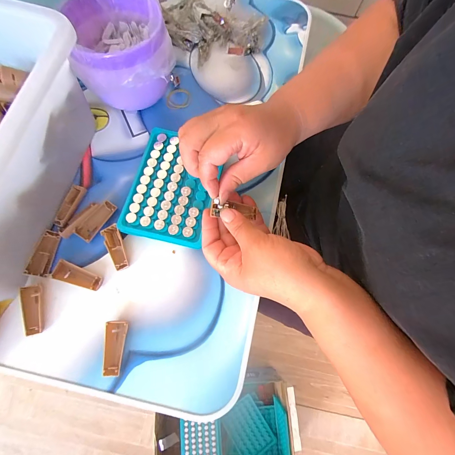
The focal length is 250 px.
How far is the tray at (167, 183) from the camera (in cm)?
28.7
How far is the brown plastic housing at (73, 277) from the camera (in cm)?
26.2
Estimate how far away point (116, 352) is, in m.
0.240
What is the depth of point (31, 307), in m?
0.248
